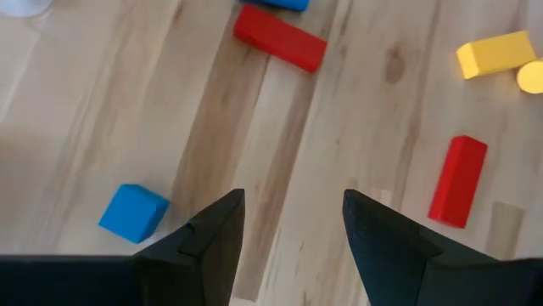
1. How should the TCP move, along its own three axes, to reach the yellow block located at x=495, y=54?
Right 18.9 centimetres / up 5.7 centimetres / forward 16.5 centimetres
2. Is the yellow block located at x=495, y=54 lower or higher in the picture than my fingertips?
Higher
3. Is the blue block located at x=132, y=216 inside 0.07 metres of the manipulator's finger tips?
No
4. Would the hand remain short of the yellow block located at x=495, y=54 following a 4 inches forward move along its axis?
Yes
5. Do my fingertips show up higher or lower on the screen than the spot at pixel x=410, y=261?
Higher
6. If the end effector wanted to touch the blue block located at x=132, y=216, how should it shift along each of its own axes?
Left 10.4 centimetres / down 4.5 centimetres / forward 6.1 centimetres
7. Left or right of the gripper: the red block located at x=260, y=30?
Left
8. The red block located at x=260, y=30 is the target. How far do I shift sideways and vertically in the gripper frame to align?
Left 2.1 centimetres / up 7.5 centimetres
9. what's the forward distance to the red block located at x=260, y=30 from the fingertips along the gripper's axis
Approx. 14.8 centimetres
